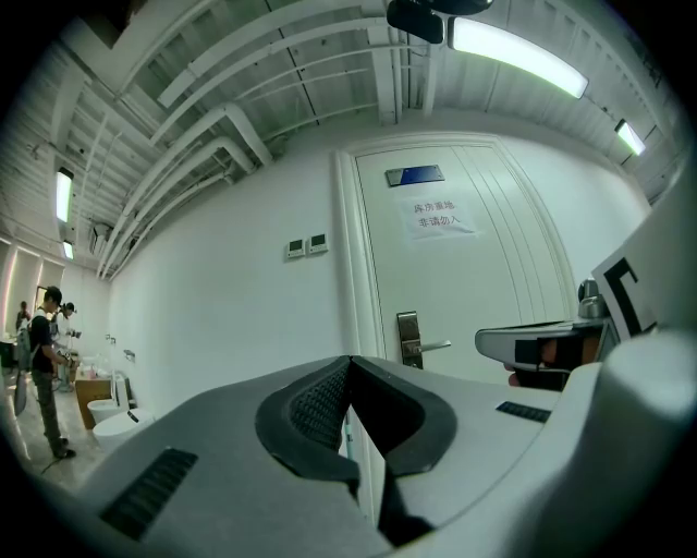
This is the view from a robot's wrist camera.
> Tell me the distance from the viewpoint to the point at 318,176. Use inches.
The z-distance from the camera to the point at 318,176 is 34.7 inches.
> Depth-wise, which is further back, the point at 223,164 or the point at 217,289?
Out of the point at 223,164 and the point at 217,289, the one further from the camera is the point at 223,164.
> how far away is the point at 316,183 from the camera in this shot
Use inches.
Relative to the camera, the point at 316,183 sits at a depth of 34.1 inches.
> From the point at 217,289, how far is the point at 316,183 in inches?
The Euclidean distance from the point at 217,289 to the point at 316,183 measures 34.0 inches.
